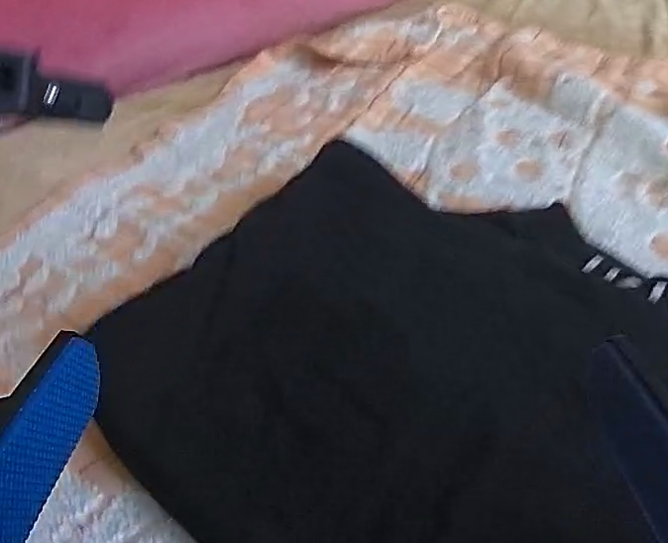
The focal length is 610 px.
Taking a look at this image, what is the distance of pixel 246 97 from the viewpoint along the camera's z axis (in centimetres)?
52.0

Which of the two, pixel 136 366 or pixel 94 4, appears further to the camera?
pixel 94 4

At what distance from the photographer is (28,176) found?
48.1 centimetres

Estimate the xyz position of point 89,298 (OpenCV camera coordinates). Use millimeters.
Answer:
(-150, 20, 356)

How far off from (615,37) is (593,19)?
0.050 metres

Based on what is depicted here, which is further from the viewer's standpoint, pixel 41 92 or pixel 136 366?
pixel 136 366

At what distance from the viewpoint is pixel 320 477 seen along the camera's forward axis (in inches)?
9.23

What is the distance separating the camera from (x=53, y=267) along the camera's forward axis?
1.262 feet

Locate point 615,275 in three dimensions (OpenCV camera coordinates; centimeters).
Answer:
(14.4, 0.6, 29.0)

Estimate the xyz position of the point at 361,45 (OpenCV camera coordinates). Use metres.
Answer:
(0.026, -0.213, 0.545)

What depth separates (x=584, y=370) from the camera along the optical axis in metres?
0.257

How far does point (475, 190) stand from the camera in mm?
380

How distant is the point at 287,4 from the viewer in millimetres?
586

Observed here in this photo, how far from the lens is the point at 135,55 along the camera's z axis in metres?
0.553

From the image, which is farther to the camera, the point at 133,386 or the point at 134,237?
the point at 134,237

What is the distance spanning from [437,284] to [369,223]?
51 millimetres

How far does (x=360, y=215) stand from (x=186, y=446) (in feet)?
0.489

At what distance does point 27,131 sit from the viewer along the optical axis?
1.798ft

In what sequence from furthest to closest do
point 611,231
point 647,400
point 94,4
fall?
1. point 94,4
2. point 611,231
3. point 647,400

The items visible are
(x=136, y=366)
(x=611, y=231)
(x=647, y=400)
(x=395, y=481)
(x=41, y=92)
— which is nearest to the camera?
(x=647, y=400)

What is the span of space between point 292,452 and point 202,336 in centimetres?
7.7

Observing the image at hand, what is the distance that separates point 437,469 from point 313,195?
0.569 feet

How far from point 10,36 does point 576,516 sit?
0.603 metres
